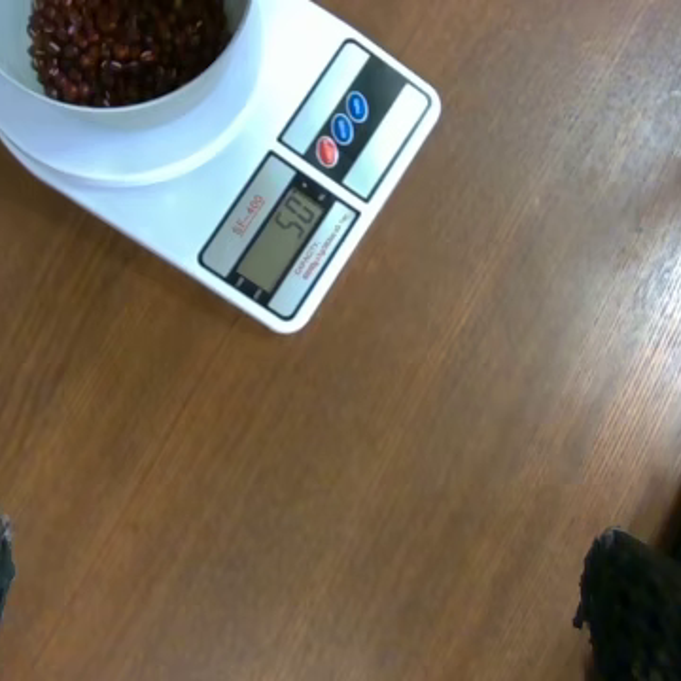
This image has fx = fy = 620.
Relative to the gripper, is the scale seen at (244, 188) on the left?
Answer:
Yep
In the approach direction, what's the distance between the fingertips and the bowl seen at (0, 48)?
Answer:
8.4 inches
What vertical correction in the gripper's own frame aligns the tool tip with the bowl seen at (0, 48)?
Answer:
Up by 2.8 inches
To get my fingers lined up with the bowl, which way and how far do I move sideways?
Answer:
Left by 5.1 inches
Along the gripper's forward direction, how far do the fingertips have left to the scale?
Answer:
9.3 inches
